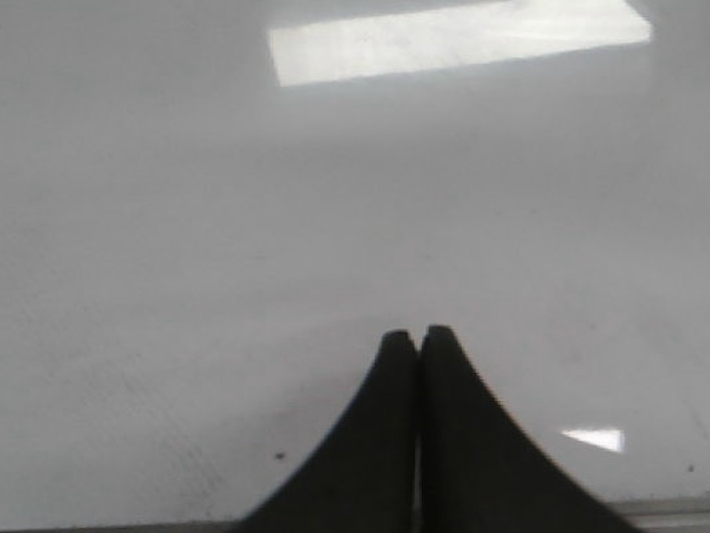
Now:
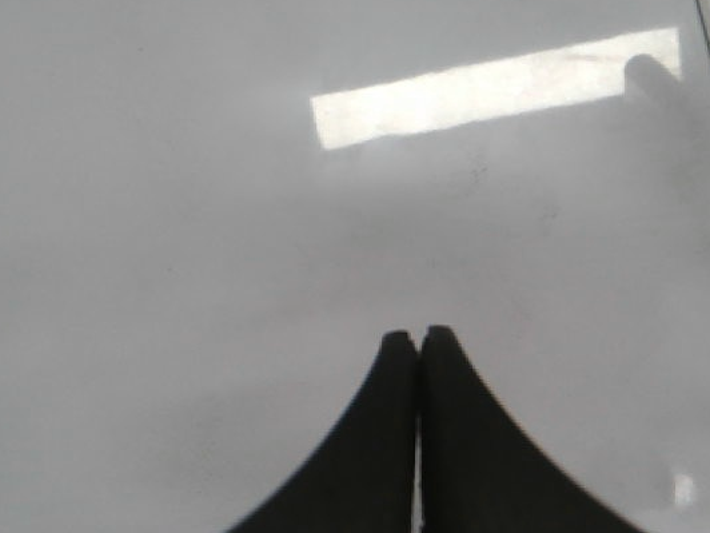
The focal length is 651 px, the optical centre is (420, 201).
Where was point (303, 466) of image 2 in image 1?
on the gripper
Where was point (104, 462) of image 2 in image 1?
out of view
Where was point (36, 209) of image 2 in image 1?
out of view
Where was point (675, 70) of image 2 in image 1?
out of view
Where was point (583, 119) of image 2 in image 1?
out of view
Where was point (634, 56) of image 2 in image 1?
out of view
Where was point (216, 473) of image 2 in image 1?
[47, 296]
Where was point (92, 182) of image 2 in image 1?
out of view
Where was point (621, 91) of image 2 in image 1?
out of view
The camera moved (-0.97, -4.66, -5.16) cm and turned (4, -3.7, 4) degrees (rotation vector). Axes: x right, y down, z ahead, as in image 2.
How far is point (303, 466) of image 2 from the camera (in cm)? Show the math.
In image 1: it moves with the camera, so can't triangulate
Depth by eye: about 7.4 cm
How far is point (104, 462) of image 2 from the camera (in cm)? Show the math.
In image 1: out of view, so can't triangulate
Depth by eye: about 20.9 cm
